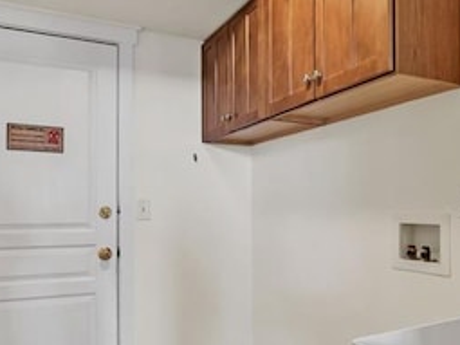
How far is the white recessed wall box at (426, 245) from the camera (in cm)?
168.2
